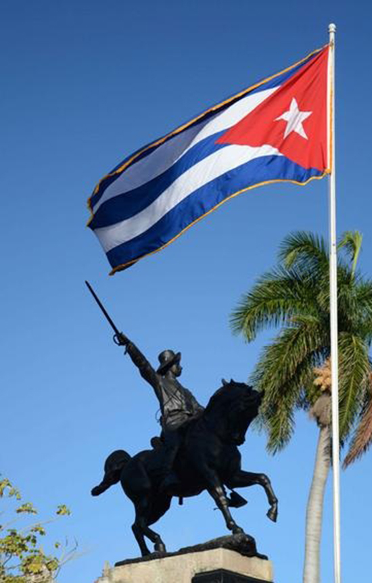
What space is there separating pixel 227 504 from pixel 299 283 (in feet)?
47.8

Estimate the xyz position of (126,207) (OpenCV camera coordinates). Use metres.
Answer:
(-0.87, -1.23, 17.09)

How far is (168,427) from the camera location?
15.4 m

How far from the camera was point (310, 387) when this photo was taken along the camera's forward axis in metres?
27.7

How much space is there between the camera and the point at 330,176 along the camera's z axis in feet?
50.2

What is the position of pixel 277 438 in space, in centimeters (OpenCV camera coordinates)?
(213, 342, 2706)

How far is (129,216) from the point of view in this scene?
17031 millimetres

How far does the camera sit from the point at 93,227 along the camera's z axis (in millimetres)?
17406

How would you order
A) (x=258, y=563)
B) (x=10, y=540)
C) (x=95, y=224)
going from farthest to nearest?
(x=10, y=540) > (x=95, y=224) > (x=258, y=563)

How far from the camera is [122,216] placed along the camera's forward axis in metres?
17.1

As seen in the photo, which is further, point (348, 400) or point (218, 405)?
point (348, 400)

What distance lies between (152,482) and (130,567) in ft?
4.04

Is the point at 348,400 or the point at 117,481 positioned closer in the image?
the point at 117,481

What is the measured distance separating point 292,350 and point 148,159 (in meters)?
11.3

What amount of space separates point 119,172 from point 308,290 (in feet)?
38.8

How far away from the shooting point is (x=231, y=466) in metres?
14.6

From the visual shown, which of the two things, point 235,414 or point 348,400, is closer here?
point 235,414

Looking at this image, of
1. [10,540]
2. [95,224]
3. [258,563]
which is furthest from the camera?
[10,540]

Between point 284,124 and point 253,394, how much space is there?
151 inches

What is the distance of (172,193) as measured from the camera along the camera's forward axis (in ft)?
53.9

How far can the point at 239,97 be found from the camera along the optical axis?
16406mm

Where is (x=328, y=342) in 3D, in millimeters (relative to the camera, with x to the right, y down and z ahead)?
(3388, 1215, 27703)

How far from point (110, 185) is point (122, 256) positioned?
1203mm
